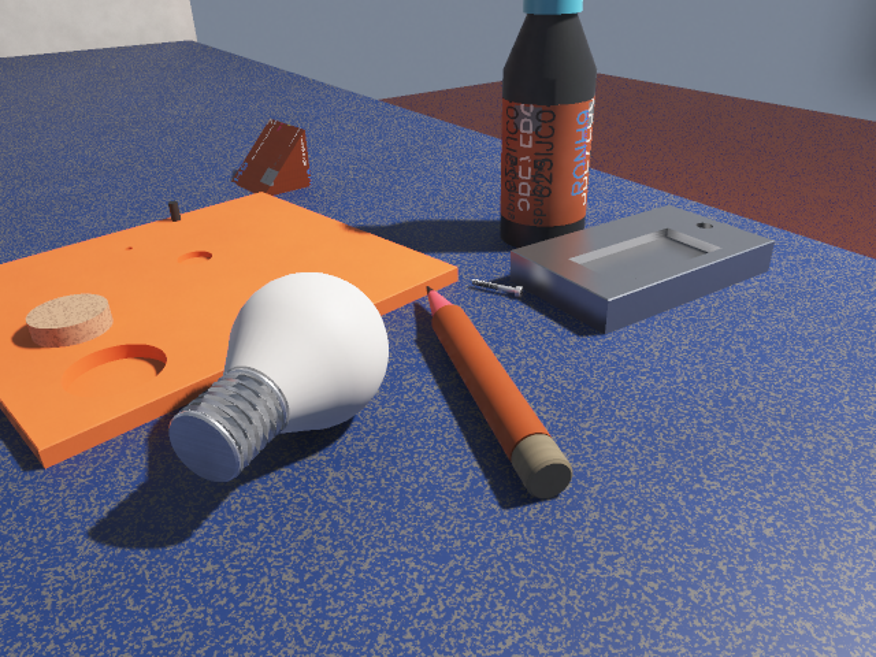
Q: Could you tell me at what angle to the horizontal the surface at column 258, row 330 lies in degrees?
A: About 32 degrees
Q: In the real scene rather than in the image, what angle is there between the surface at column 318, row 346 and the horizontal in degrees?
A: About 55 degrees
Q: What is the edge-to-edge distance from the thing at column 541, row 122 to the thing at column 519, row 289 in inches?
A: About 2.2 inches
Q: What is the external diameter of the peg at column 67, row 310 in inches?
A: About 1.3 inches
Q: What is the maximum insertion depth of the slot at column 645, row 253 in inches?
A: About 0.2 inches
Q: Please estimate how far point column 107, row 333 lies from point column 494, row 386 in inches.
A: About 7.0 inches
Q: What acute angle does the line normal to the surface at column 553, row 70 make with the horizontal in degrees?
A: About 23 degrees
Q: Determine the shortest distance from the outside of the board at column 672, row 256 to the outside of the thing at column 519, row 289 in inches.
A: About 0.2 inches
